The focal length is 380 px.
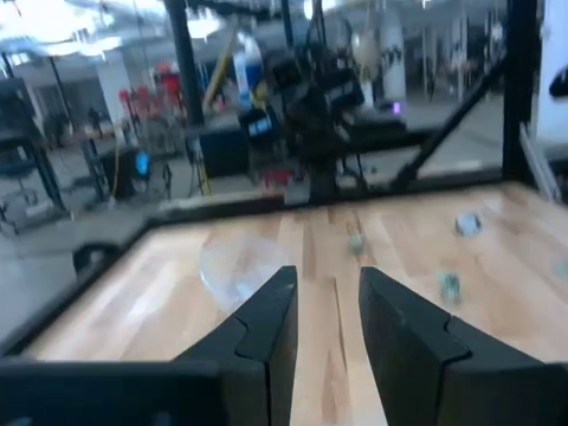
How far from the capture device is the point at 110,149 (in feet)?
9.89

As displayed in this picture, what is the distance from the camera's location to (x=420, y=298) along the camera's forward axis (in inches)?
3.26

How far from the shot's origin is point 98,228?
2.68 metres

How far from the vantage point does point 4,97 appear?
290.0 centimetres

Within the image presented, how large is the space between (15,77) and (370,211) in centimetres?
339.6

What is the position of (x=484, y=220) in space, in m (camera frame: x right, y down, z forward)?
(0.231, 0.009, 0.434)

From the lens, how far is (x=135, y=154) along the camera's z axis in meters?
2.99

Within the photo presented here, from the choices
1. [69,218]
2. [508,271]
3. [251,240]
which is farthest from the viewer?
[69,218]

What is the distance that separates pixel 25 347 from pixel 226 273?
0.650 feet

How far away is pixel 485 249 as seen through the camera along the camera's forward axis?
383 mm

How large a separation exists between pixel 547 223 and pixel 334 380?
306 mm

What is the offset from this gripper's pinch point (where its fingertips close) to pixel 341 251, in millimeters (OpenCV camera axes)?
(51, 23, 314)

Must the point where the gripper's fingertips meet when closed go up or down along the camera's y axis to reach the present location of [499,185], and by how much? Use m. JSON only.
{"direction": "up", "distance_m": 0.058}

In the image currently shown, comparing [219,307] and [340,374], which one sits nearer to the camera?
[340,374]

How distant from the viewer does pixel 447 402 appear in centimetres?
5.7

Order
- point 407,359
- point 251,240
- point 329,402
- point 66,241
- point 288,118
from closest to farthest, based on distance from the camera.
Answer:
point 407,359
point 329,402
point 251,240
point 288,118
point 66,241

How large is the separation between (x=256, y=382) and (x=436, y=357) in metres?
0.03

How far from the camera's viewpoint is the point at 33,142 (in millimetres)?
3008

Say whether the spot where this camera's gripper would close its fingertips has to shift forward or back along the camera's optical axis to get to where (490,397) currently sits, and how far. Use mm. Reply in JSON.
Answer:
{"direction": "back", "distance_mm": 63}

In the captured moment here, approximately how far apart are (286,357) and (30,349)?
0.38 m

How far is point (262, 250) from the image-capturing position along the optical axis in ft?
1.49

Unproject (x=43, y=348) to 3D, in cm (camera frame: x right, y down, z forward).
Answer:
(-22.3, 12.6, 35.6)

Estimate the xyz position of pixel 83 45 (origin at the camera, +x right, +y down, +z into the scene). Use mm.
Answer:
(-1508, -1259, 2911)

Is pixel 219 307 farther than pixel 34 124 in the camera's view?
No

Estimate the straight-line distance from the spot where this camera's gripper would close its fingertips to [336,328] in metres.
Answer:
0.22

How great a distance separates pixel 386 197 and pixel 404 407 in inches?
18.75

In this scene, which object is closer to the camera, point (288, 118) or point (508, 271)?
point (508, 271)
